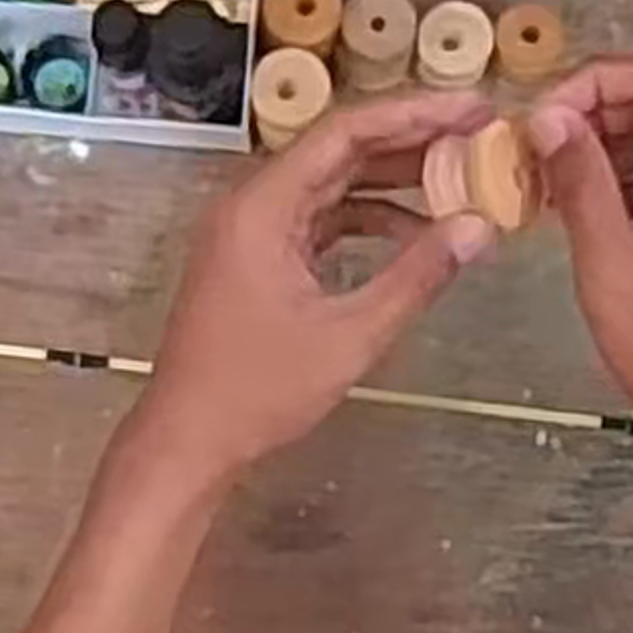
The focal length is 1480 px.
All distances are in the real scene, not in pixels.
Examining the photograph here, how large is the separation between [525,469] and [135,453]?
0.222 metres

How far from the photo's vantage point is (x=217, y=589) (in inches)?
24.28

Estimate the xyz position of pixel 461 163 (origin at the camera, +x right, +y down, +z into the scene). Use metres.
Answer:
(0.046, -0.049, 0.476)

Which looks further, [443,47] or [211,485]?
[443,47]

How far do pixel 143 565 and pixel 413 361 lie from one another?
22.1 cm

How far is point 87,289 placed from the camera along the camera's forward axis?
64.3 centimetres

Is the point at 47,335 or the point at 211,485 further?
the point at 47,335

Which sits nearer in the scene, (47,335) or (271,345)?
(271,345)

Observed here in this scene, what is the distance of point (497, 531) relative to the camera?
0.620 m

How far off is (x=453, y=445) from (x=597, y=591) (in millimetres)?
85

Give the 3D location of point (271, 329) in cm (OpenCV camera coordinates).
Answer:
(-1.4, 0.4, 45.5)

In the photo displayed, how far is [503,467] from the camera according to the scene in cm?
62.1

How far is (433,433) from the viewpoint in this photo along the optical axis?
626 millimetres

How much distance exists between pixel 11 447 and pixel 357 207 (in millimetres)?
214

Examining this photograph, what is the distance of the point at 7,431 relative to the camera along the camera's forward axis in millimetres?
634

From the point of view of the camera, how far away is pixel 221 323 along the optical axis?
0.454 m

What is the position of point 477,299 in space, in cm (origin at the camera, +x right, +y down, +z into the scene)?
(6.9, -0.7, 63.3)

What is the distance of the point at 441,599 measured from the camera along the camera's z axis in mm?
617

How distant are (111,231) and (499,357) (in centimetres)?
17.7

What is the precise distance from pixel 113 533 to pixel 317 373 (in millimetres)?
80

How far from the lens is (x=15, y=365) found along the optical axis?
633 millimetres
